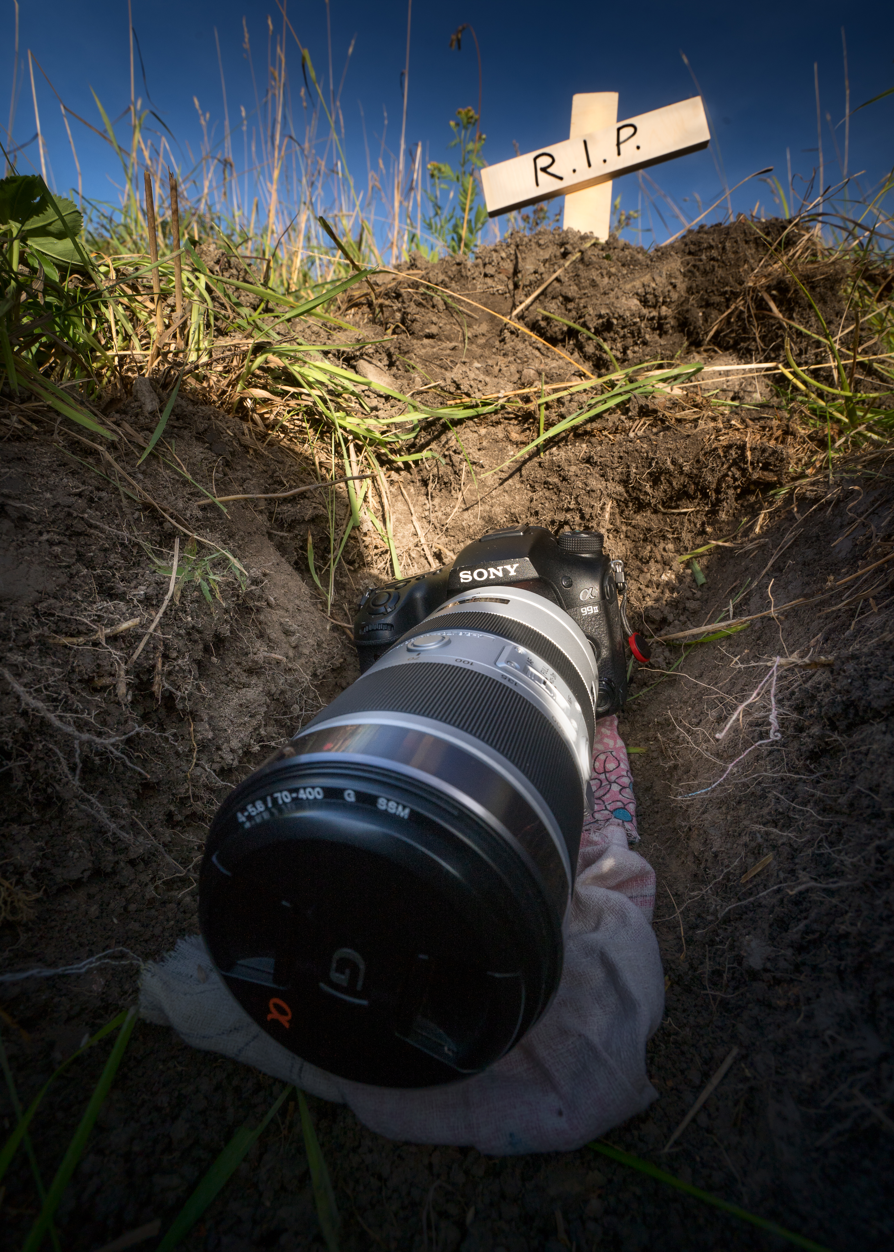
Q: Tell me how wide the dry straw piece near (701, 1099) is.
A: Just about 2 millimetres.
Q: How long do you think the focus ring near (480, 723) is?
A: 80 millimetres.
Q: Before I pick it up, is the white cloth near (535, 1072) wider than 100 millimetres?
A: yep
